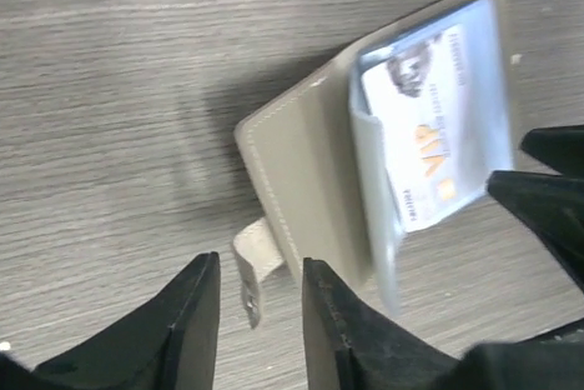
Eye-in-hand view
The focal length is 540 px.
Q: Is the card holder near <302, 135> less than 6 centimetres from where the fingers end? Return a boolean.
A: False
